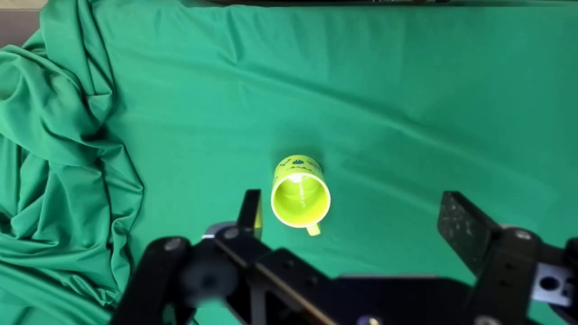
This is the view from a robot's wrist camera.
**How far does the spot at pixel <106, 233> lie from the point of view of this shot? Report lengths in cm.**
Approximately 56.3 cm.

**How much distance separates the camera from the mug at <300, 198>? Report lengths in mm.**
Approximately 556 mm.

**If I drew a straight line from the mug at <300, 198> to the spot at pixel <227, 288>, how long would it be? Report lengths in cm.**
Approximately 44.3 cm.

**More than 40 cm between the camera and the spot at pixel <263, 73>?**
Yes.

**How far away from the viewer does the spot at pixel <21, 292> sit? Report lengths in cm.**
Approximately 57.2 cm.

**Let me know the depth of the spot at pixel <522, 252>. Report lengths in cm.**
Approximately 10.3 cm.

